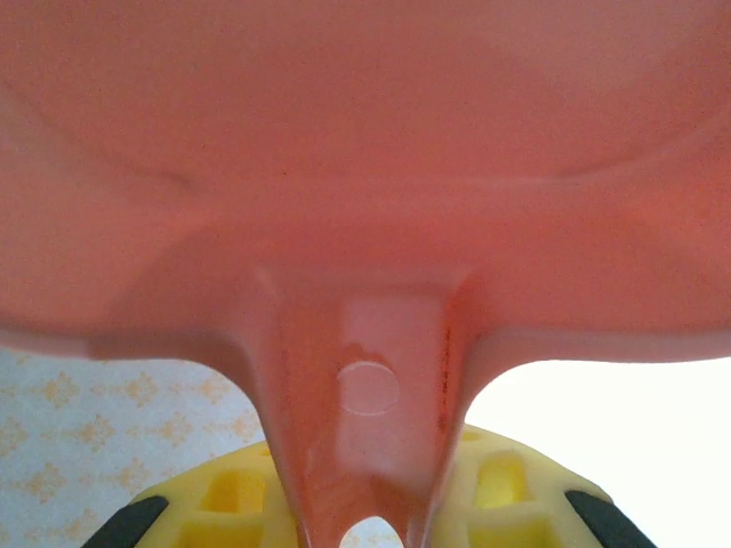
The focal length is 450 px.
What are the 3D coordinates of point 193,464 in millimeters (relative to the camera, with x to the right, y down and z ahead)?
(-282, 321, 758)

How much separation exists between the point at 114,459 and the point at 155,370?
0.151 meters

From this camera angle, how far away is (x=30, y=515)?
660 millimetres

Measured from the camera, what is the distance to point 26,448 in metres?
0.684

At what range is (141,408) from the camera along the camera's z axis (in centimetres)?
75.7

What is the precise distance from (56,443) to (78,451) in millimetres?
34

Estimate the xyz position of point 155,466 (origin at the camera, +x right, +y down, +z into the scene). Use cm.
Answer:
(-33.7, 31.6, 73.7)

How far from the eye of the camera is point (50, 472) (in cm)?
68.5

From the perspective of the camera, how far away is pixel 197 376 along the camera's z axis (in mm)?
804

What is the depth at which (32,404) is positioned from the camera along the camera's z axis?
0.704 metres

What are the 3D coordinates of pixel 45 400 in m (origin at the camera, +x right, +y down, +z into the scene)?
(-0.504, 0.200, 0.712)

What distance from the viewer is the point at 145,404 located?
0.761 metres

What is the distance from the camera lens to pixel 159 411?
76.4 centimetres

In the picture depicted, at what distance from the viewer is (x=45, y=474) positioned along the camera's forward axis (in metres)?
0.682
